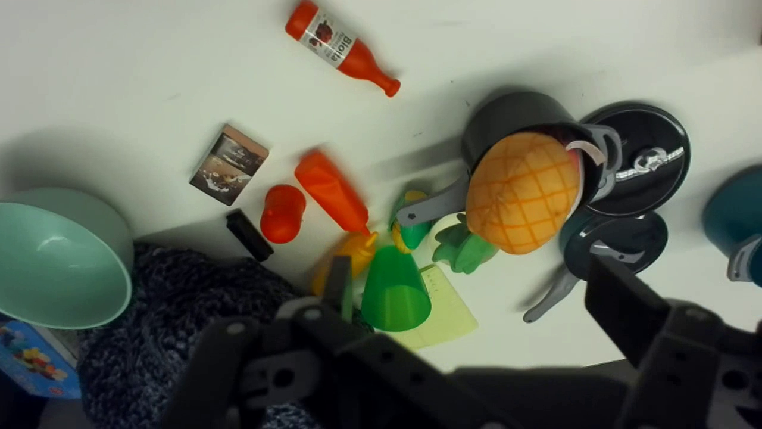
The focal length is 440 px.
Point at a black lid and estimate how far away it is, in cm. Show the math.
Location: (652, 173)
Edge pixels: (634, 103), (640, 213)
Span in pixels = √((640 - 634)² + (213 - 103)²) = 110 px
True span ≈ 11.6 cm
Distance = focal length × true span / span in pixels = 440 × 11.6 / 110 = 46.4 cm
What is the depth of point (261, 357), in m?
0.108
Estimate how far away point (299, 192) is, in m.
0.480
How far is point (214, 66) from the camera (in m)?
0.402
